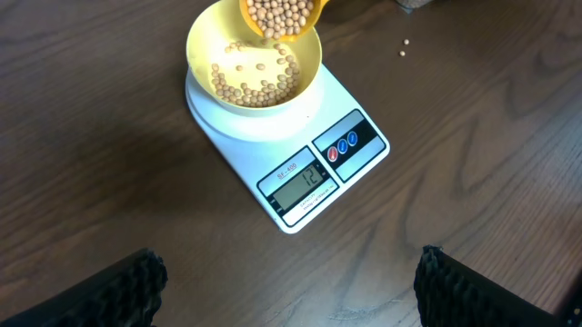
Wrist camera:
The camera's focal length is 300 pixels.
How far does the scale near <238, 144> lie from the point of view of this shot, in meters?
The camera is 0.296 m from the scale near <238, 144>.
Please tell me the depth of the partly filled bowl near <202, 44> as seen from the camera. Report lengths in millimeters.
Depth: 271 mm.
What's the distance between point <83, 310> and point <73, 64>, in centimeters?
Looks like 35.2 cm.
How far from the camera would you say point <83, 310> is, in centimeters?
About 6.9 cm.
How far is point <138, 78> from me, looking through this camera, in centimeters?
Roughly 32.8 cm from the viewpoint.
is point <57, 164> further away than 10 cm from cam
yes
